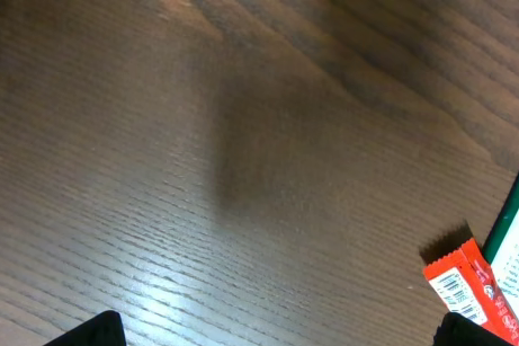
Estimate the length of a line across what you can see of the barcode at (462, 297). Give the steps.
Actual span ≈ 1.5 cm
Endpoints: (448, 308), (472, 291)
Span in pixels = √((472 − 448)² + (308 − 291)²) = 29 px
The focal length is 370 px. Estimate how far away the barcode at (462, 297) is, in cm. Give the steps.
Depth = focal length × actual span ÷ span in pixels = 370 × 1.5 ÷ 29 = 19.1 cm
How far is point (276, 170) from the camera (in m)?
0.196
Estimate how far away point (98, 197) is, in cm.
19.1
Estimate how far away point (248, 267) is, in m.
0.200
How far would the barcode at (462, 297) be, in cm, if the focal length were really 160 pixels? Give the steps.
Depth = focal length × actual span ÷ span in pixels = 160 × 1.5 ÷ 29 = 8.3 cm
